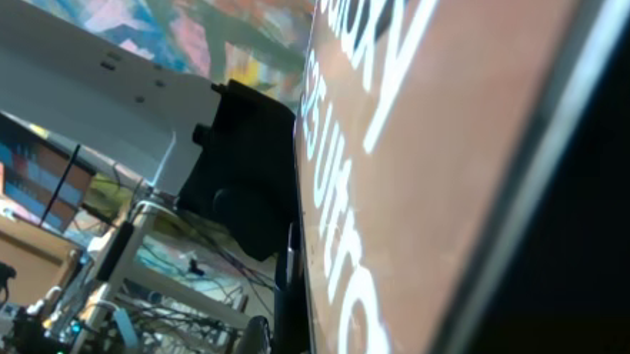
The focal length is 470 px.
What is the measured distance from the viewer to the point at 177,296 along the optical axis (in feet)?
4.82

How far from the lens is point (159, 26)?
1051 millimetres

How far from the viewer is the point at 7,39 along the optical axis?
228mm

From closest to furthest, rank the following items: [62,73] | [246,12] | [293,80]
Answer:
[62,73] → [246,12] → [293,80]

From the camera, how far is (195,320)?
2.34 meters

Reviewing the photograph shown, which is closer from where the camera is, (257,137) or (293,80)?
(257,137)

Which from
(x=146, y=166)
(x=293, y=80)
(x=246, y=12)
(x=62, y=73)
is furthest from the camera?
(x=293, y=80)

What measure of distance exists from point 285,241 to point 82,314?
1.24m

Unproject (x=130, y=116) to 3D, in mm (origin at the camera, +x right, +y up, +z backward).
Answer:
(-102, 34, -250)

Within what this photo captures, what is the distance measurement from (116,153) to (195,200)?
53 mm

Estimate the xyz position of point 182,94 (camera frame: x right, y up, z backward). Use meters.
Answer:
(-0.079, 0.049, -0.271)

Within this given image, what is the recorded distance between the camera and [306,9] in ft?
2.99

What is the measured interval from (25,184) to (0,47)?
1.86 meters

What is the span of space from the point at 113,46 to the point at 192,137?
74 millimetres

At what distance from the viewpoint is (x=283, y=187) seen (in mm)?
282

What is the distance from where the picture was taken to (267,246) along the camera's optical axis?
0.29 meters

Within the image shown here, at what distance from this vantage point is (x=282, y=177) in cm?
28.2

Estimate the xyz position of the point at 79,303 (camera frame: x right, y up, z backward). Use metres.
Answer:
(-0.708, -0.380, -1.329)

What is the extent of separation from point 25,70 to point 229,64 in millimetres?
904

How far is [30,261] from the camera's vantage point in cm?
324.8

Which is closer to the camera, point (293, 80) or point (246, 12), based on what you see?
point (246, 12)

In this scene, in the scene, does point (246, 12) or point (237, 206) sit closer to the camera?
point (237, 206)
